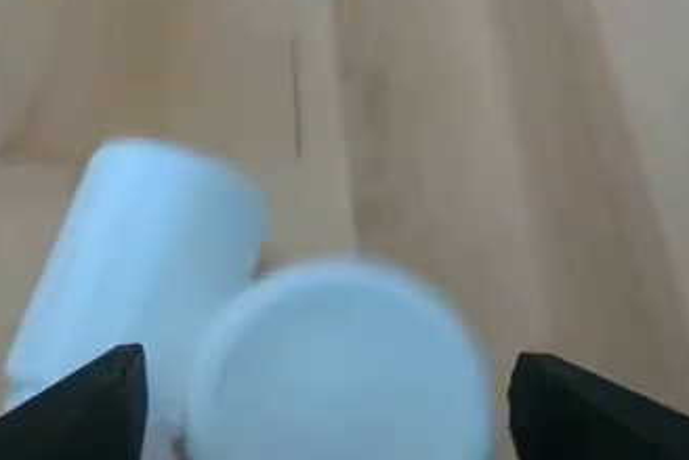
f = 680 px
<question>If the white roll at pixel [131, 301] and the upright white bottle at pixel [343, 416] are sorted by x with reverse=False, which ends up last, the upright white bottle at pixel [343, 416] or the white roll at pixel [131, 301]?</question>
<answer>the upright white bottle</answer>
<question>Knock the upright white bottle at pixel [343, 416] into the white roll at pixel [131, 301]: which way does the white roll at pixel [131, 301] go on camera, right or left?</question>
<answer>left</answer>
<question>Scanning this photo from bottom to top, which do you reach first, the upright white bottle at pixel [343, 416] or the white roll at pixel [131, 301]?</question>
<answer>the upright white bottle</answer>
